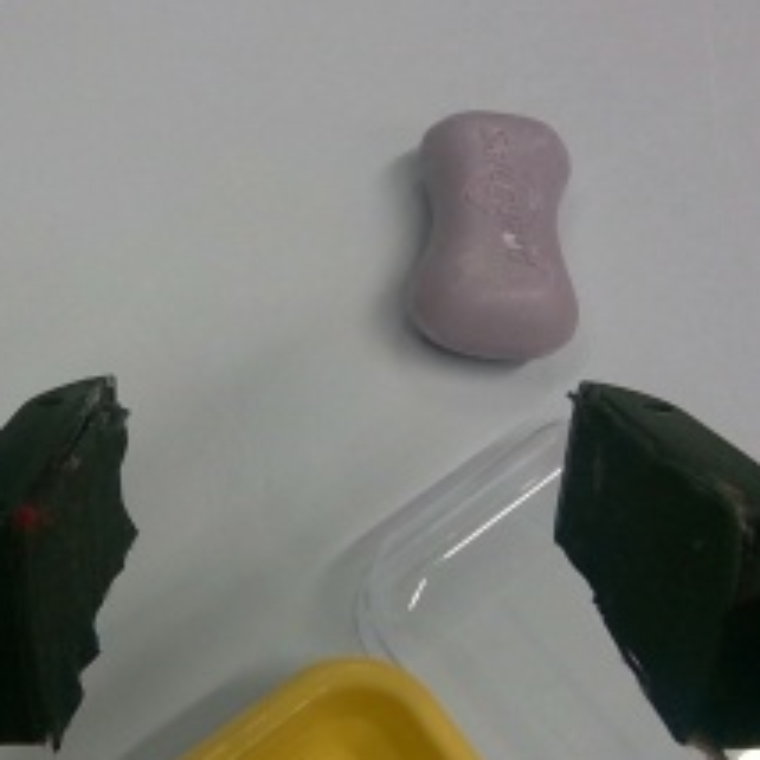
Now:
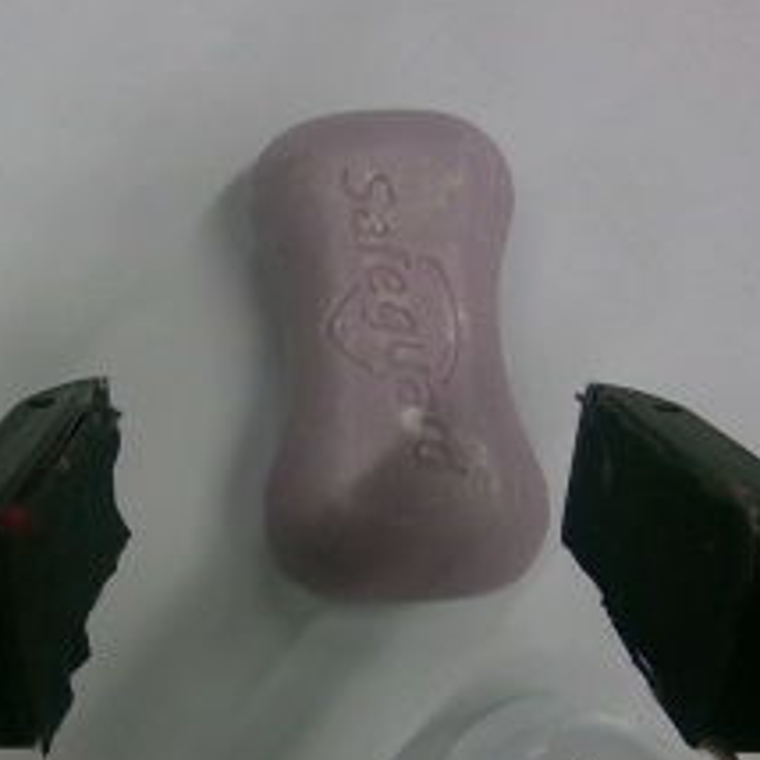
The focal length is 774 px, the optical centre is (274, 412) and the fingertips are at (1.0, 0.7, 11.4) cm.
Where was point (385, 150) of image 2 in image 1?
[504, 122]
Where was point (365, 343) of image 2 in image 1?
[486, 202]
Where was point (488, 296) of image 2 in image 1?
[554, 200]
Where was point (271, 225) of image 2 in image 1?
[432, 159]
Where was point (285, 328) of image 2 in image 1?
[437, 201]
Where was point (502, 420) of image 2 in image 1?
[556, 260]
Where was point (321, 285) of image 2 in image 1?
[462, 176]
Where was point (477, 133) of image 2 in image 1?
[553, 130]
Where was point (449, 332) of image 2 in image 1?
[532, 204]
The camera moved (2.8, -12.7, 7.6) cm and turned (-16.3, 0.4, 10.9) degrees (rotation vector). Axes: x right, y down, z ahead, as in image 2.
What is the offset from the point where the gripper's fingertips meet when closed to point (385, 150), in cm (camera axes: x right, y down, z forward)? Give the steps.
In image 1: (504, 122)
Lens distortion: small
Corrected for the turn = (504, 122) rotated by (16.3, -0.4, -10.9) degrees = (446, -214)
Shift in y = -214 − 150 = -364 px
Pixels from centre = -214 − 412 = -626 px
Depth = (focal length × move down − pixels from centre × move ahead) / shift = (774 × (-12.7) − (-626) × 7.6) / (-364) = (-9829.8 − (-4757.6)) / (-364) = -5072.2 / (-364) = 13.9 cm
Right of the camera = (x − centre x) × depth / focal length = (385 − 274) × 13.9 / 774 = 2.0 cm
Down from the camera = (y − centre y) × depth / focal length = (150 − 412) × 13.9 / 774 = -4.7 cm
From the fingertips = (right, down, depth) − fingertips = (2.0, -4.7, 13.9) − (1.0, 0.7, 11.4) = (1.0, -5.4, 2.5) cm
Between the fingers? no
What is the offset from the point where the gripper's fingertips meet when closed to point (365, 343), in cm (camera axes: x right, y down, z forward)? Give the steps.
In image 1: (486, 202)
Lens distortion: small
Corrected for the turn = (486, 202) rotated by (16.3, -0.4, -10.9) degrees = (437, -104)
Shift in y = -104 − 343 = -447 px
Pixels from centre = -104 − 412 = -516 px
Depth = (focal length × move down − pixels from centre × move ahead) / shift = (774 × (-12.7) − (-516) × 7.6) / (-447) = (-9829.8 − (-3921.6)) / (-447) = -5908.2 / (-447) = 13.2 cm
Right of the camera = (x − centre x) × depth / focal length = (365 − 274) × 13.2 / 774 = 1.6 cm
Down from the camera = (y − centre y) × depth / focal length = (343 − 412) × 13.2 / 774 = -1.2 cm
From the fingertips = (right, down, depth) − fingertips = (1.6, -1.2, 13.2) − (1.0, 0.7, 11.4) = (0.6, -1.9, 1.8) cm
Between the fingers? no
